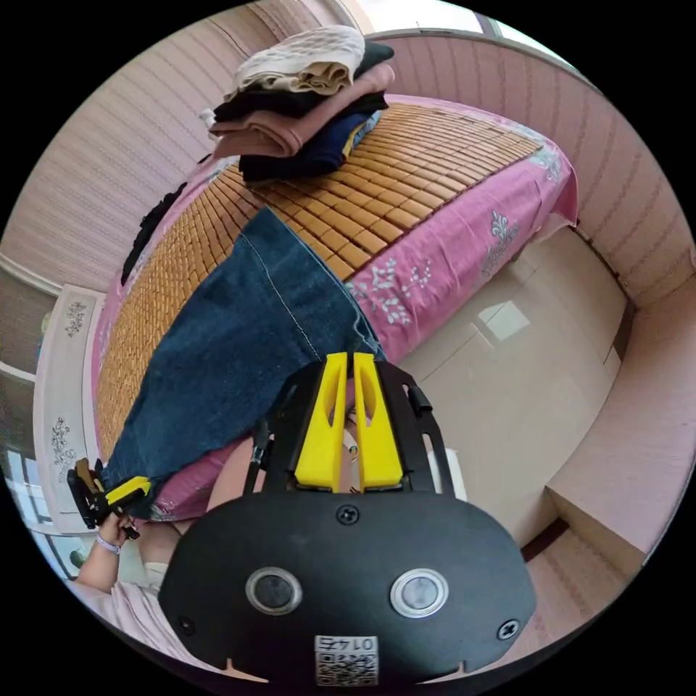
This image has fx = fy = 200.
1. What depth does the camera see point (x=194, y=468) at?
9 inches
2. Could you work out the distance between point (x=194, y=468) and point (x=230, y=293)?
11 inches
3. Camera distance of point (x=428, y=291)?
8 inches
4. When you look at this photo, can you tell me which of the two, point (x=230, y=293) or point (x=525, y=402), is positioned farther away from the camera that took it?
point (x=525, y=402)
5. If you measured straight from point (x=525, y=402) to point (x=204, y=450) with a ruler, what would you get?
32 inches
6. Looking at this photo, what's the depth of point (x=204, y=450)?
9 inches
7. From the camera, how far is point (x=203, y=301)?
9 inches
